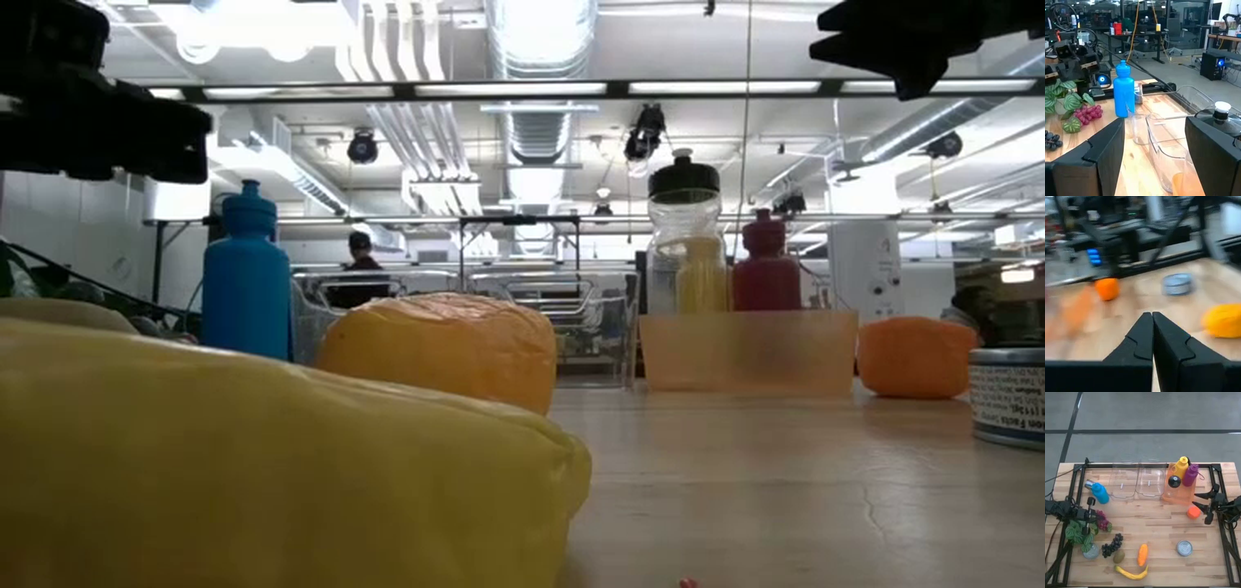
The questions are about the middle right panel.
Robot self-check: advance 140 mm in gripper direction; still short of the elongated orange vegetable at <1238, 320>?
yes
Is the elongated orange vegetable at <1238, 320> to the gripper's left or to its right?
right
